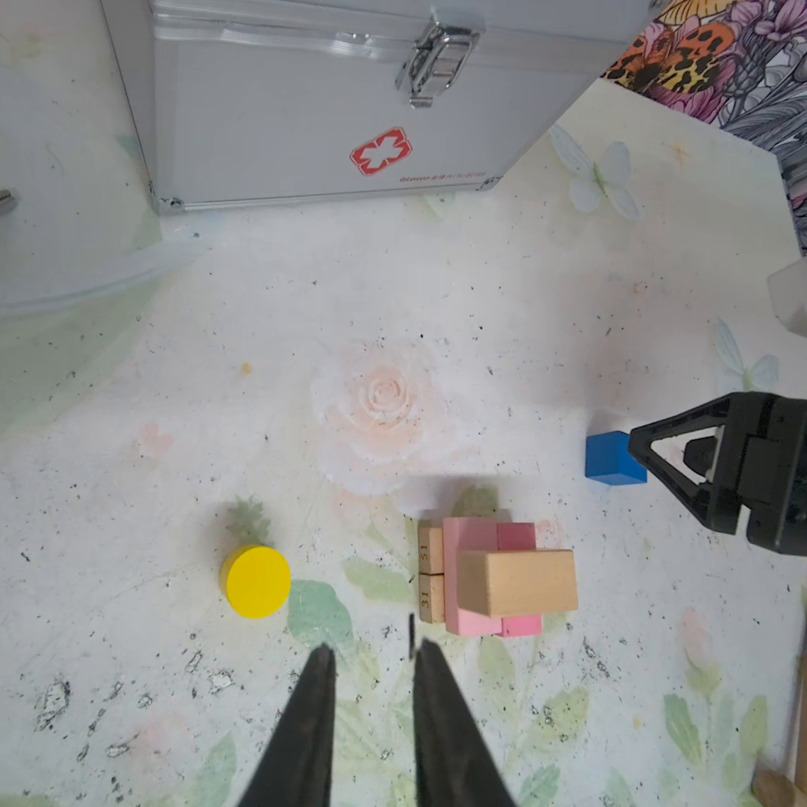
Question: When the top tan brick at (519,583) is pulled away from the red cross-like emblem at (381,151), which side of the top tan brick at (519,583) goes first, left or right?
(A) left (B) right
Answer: (B)

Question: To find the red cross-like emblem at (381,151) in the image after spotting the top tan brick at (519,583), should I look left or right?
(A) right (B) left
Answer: (B)

